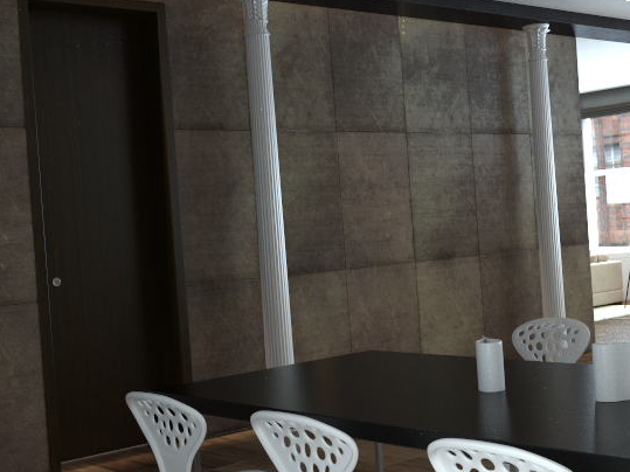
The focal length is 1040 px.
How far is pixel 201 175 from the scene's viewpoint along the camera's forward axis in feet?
22.2

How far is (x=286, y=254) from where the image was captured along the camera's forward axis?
720cm

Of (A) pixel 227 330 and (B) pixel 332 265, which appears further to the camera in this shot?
(B) pixel 332 265

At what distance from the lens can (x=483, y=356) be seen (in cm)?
346

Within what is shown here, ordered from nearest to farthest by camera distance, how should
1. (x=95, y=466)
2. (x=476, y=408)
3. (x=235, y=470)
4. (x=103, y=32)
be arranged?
(x=476, y=408) → (x=235, y=470) → (x=95, y=466) → (x=103, y=32)

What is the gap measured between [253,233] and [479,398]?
12.6 feet

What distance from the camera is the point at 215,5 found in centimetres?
690

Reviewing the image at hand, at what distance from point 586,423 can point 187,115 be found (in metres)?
4.39

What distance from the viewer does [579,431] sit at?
8.98ft

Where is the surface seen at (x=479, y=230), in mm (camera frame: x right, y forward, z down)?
(1360, 8494, -43)

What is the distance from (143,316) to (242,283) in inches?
27.1

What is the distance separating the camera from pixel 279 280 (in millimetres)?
6763

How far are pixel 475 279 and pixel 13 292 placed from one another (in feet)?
12.8

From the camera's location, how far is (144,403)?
3.46m

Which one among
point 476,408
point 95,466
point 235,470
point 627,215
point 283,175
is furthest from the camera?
point 627,215

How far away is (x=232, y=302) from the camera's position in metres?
6.89

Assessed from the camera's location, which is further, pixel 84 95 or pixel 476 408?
pixel 84 95

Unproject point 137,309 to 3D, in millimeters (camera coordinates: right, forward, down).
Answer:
(-1137, 6704, 469)

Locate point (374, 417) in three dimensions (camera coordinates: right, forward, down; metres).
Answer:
(0.18, 3.16, 0.56)

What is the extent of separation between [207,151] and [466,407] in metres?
3.93

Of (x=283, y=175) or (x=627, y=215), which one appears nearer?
(x=283, y=175)

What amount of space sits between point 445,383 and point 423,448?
79 centimetres

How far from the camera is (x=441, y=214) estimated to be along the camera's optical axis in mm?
8210
